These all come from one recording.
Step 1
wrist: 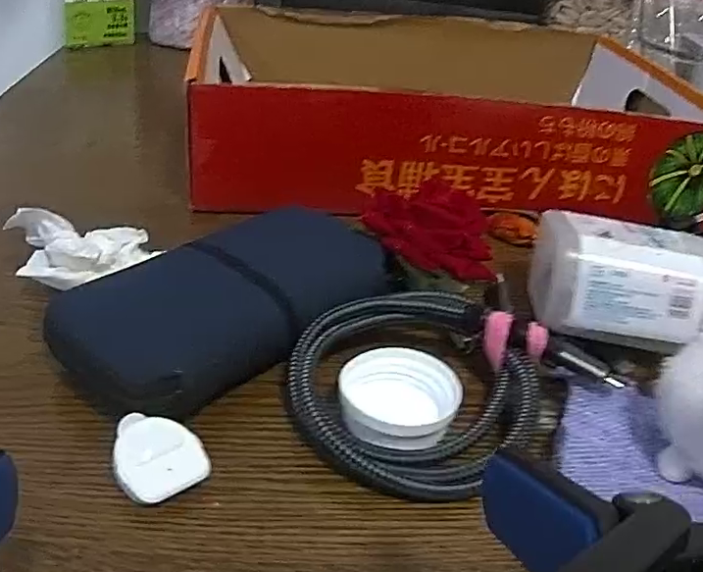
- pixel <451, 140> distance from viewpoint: 37.1 cm
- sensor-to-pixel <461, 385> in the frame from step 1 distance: 27.7 cm
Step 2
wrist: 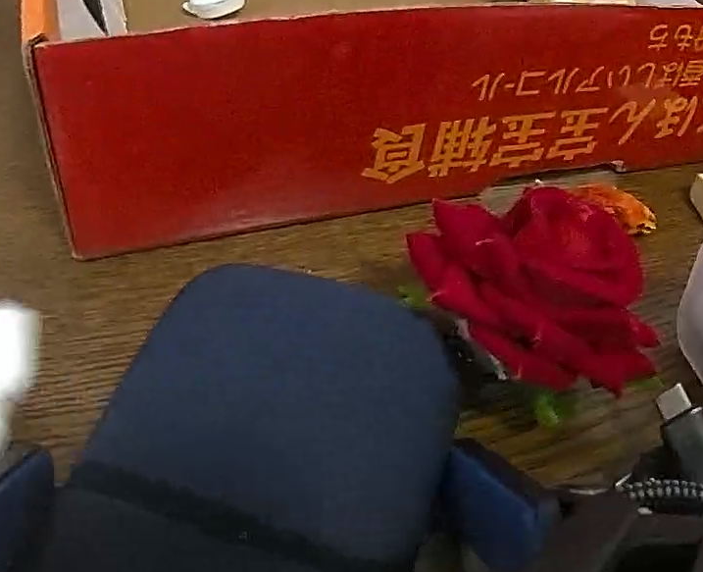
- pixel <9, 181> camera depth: 22.9 cm
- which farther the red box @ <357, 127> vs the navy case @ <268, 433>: The red box
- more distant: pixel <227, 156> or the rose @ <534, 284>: Pixel <227, 156>
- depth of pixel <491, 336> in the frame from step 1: 26.8 cm
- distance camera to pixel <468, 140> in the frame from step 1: 37.2 cm
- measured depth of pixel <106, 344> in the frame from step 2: 18.6 cm
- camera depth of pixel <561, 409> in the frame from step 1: 26.0 cm
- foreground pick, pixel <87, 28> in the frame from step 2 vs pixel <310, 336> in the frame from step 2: Pixel <310, 336> in the frame from step 2
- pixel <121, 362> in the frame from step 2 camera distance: 18.2 cm
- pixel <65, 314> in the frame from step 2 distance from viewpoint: 19.1 cm
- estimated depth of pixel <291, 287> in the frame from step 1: 27.3 cm
